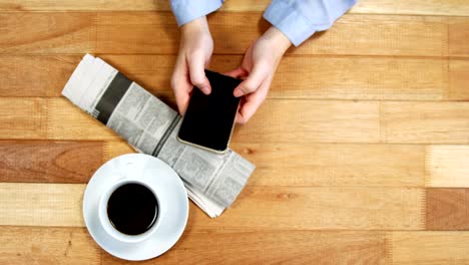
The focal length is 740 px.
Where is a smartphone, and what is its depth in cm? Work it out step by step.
Location: (210, 114)
Endpoints: (198, 147), (225, 75)
Span in pixels = sqrt((225 - 198)**2 + (147 - 75)**2) = 77 px
True span ~ 10.5 cm
Depth = focal length * true span / span in pixels = 740 * 10.5 / 77 = 100.9 cm
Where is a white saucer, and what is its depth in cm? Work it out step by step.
Location: (165, 202)
Endpoints: (101, 166), (174, 243)
Span in pixels = sqrt((174 - 101)**2 + (243 - 166)**2) = 106 px
True span ~ 15.1 cm
Depth = focal length * true span / span in pixels = 740 * 15.1 / 106 = 105.4 cm
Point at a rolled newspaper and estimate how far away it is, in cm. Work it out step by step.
Location: (156, 133)
Endpoints: (74, 70), (237, 195)
Span in pixels = sqrt((237 - 74)**2 + (195 - 70)**2) = 205 px
True span ~ 30.0 cm
Depth = focal length * true span / span in pixels = 740 * 30.0 / 205 = 108.3 cm
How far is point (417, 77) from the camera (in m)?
1.120
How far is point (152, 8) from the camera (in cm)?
111.3
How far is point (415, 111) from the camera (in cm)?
111.6
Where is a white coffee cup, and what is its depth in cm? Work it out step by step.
Location: (104, 209)
Endpoints: (125, 241), (127, 165)
Span in pixels = sqrt((127 - 125)**2 + (241 - 165)**2) = 76 px
True span ~ 10.5 cm
Depth = focal length * true span / span in pixels = 740 * 10.5 / 76 = 102.2 cm
